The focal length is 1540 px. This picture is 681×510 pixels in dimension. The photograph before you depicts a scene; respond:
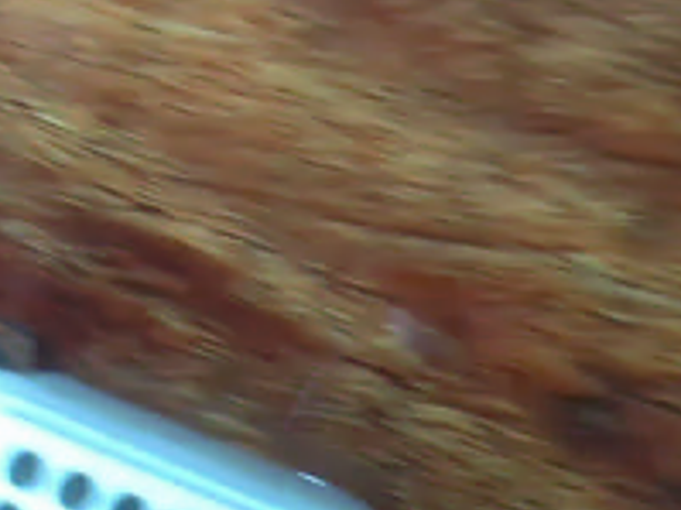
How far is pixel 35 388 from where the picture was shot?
0.297 m

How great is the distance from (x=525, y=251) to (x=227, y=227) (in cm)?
6.7

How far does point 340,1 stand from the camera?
0.347 meters

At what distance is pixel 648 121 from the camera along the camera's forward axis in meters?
0.345

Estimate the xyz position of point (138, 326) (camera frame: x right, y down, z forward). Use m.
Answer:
(-0.045, 0.016, 0.346)

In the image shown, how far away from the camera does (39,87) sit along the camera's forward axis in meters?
0.348

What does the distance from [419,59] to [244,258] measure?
59mm

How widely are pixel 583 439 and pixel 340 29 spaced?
10.6cm

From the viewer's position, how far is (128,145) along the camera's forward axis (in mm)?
347

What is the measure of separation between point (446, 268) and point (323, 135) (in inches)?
1.59

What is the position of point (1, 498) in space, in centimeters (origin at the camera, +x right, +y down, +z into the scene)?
(-6.4, 4.6, 28.9)

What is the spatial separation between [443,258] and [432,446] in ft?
0.138

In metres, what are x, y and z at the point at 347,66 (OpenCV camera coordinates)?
(0.001, -0.042, 0.347)

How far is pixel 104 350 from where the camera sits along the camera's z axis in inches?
13.61

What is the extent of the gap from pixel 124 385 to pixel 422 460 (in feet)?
0.226

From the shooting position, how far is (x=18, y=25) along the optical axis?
0.348 meters

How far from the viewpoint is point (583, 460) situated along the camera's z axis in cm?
34.3

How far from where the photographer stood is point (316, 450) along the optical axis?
13.54 inches
